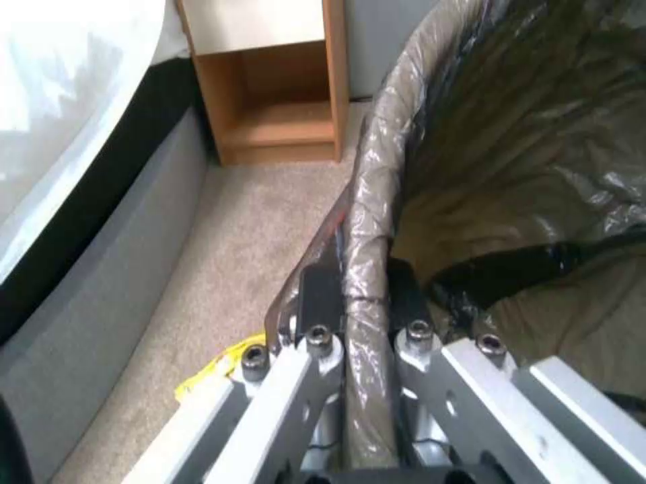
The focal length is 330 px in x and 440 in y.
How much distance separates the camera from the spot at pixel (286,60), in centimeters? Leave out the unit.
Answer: 115.2
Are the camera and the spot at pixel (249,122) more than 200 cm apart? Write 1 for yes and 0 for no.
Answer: 0
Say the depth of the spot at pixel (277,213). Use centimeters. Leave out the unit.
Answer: 89.2
